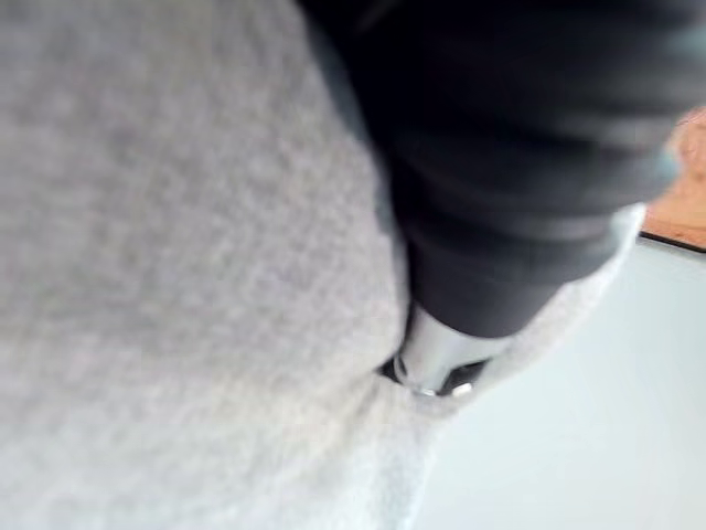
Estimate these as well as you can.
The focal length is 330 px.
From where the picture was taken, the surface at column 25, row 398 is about 0.04 metres away.
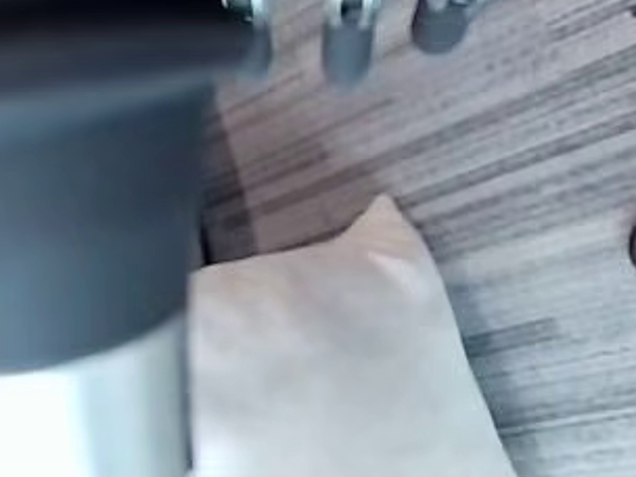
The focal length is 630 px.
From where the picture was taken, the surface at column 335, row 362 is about 0.48 metres away.
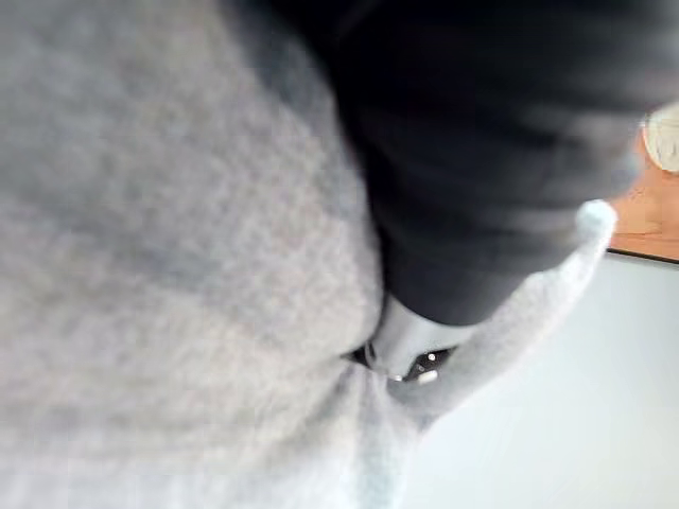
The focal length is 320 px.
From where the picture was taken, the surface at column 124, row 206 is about 0.04 metres away.
